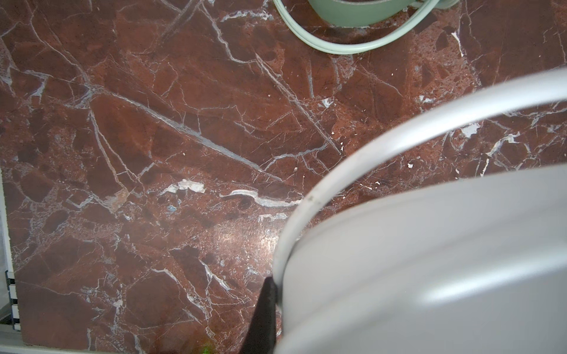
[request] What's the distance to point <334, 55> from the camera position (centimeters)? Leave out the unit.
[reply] 22
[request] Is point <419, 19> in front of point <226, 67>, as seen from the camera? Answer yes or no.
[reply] yes
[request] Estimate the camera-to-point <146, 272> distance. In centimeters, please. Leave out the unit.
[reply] 26
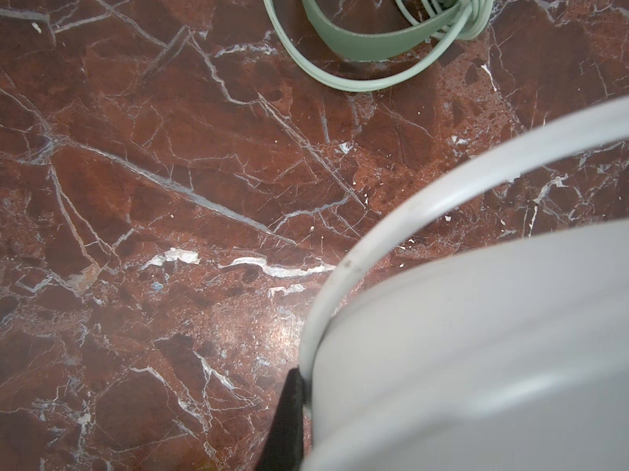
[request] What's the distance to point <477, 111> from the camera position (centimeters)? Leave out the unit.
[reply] 26
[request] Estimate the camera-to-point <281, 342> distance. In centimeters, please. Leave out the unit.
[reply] 27
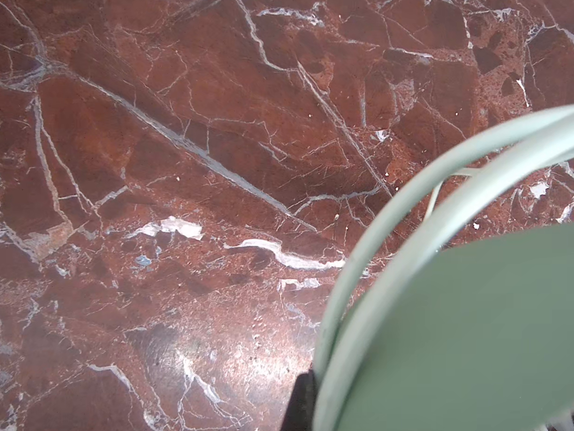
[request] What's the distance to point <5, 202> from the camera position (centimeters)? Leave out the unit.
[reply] 25
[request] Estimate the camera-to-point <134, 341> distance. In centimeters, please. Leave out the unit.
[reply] 26
